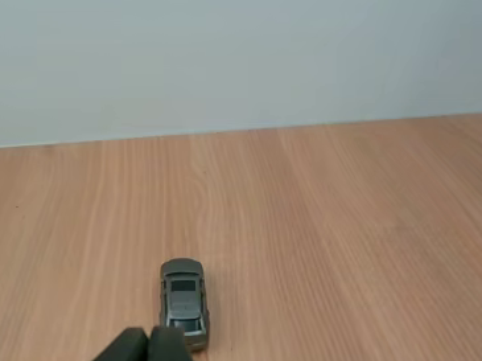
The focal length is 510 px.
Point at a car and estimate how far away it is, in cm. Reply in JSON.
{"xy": [184, 308], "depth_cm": 27.2}
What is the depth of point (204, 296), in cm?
28.3
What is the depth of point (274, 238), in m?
0.352
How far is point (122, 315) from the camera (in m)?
0.299
